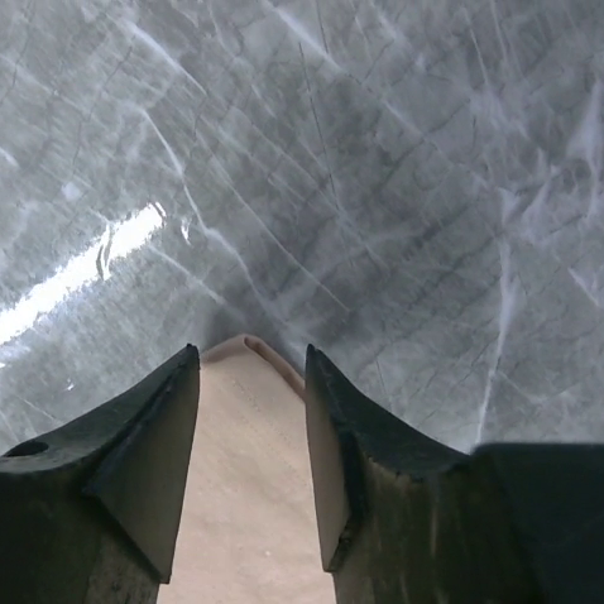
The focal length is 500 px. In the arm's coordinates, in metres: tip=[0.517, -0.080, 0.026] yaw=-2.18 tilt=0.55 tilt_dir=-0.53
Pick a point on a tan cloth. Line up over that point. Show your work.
Tan cloth: at (248, 546)
Going straight down, the gripper lands at: (253, 345)
Gap right in the image ~ -0.004 m
Gap up in the image ~ -0.086 m
Image right, in the arm's axes = (cos(yaw), sin(yaw)) = (cos(-2.18), sin(-2.18)) = (-0.572, -0.820)
Image up, in the arm's axes = (-sin(yaw), cos(yaw)) = (0.820, -0.572)
Move = gap right * image right + gap up * image up = -0.004 * (-0.572, -0.820) + (-0.086) * (0.820, -0.572) = (-0.068, 0.052) m
Target = tip + move = (0.517, -0.080) + (-0.068, 0.052) = (0.449, -0.028) m
Length of the move = sqrt((-0.068)**2 + 0.052**2) = 0.086 m
Lined up to begin with (within 0.02 m)? 0.086 >= 0.02, so no
